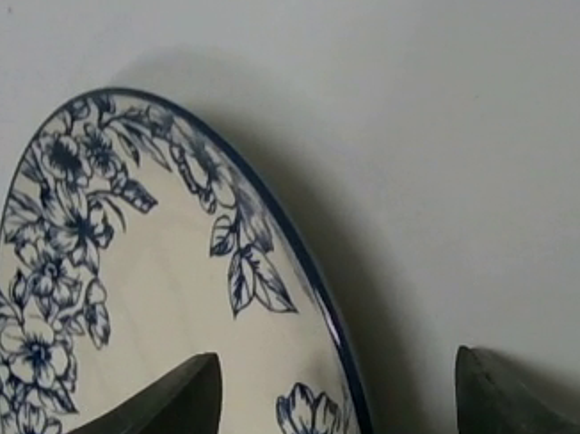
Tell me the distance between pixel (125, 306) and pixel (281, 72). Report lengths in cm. Looks like 10.4 centimeters.
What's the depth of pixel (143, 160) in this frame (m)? Close to 0.216 meters.
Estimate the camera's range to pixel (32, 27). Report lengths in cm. Pixel (32, 27) sits about 30.6 centimeters away.
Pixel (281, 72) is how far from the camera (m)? Depth: 0.187 meters.
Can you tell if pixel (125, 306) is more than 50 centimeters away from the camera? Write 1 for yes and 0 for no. 0
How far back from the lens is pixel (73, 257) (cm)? 26.6 centimeters, roughly.
